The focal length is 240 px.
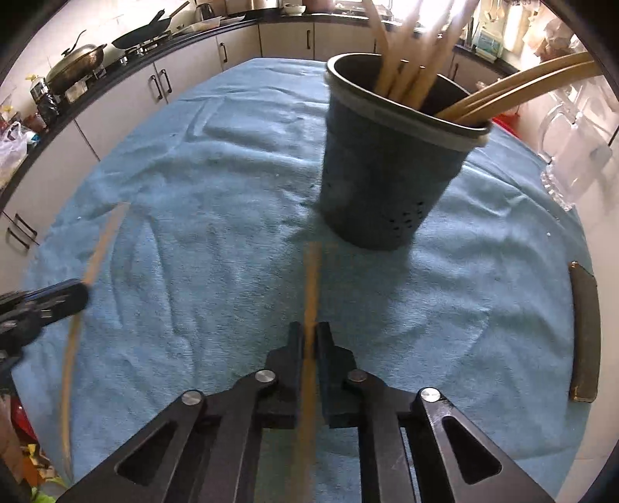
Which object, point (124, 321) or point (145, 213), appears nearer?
point (124, 321)

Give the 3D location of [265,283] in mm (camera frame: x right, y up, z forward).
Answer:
(-24, -9, 142)

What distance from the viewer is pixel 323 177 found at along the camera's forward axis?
0.457 feet

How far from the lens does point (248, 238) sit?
0.156 meters

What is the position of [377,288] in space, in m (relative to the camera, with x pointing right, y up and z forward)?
(0.044, -0.013, 0.141)

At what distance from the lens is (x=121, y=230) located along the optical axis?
161mm

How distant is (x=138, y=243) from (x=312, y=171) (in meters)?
0.153

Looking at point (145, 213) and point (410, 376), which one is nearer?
point (410, 376)

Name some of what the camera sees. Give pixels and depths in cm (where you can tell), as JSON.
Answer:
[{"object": "dark flat strip", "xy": [583, 329]}, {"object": "dark utensil holder", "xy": [379, 185], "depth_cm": 10.1}, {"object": "glass jug", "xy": [572, 154]}]

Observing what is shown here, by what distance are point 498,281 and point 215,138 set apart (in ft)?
0.964

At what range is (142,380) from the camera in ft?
0.368

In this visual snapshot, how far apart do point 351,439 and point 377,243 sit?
11.7 cm

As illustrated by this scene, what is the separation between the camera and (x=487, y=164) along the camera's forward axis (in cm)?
20.2

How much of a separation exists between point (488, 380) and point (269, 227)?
0.186 meters

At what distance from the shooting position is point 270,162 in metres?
0.188

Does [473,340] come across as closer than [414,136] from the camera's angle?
No

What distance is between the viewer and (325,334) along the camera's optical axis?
4.31 inches

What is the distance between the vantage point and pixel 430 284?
141 millimetres
